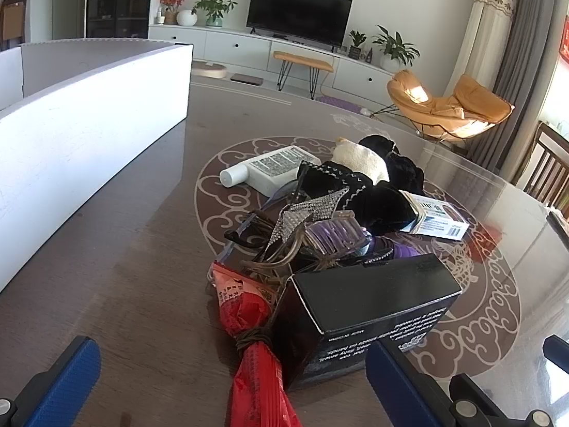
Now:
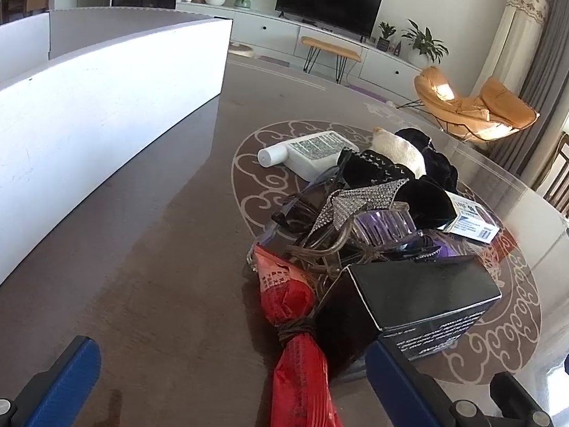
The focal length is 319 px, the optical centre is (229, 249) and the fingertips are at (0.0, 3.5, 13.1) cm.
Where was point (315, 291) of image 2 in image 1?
[271, 302]
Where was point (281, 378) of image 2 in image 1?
[240, 385]
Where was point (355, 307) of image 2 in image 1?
[302, 314]
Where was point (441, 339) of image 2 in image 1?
[403, 339]
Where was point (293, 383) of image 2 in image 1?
[249, 389]
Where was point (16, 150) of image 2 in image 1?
out of view
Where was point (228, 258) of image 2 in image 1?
[191, 277]
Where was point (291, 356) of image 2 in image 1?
[246, 364]
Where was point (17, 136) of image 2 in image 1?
out of view
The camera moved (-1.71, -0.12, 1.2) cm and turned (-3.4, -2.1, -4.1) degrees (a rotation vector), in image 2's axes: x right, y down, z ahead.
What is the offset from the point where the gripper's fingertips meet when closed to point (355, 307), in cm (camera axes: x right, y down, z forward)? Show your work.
Same point in image 1: (302, 314)
Lens distortion: too large to triangulate
Depth by eye: about 11.8 cm
Right of the camera: about 5.0 cm
Down from the camera: about 2.3 cm
Offset = (right, down, depth) - fingertips = (5.0, 2.3, 11.8) - (0.0, 3.5, 13.1) = (5.0, -1.2, -1.3) cm
Would closing now pinch that exact spot? maybe
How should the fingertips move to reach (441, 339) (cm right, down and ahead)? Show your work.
Same point in image 1: (403, 339)
Lens distortion: too large to triangulate
Depth by eye: about 14.2 cm
Right of the camera: about 11.6 cm
Down from the camera: about 4.9 cm
Offset = (right, down, depth) - fingertips = (11.6, 4.9, 14.2) - (0.0, 3.5, 13.1) = (11.6, 1.4, 1.1) cm
Would closing now pinch that exact spot? no
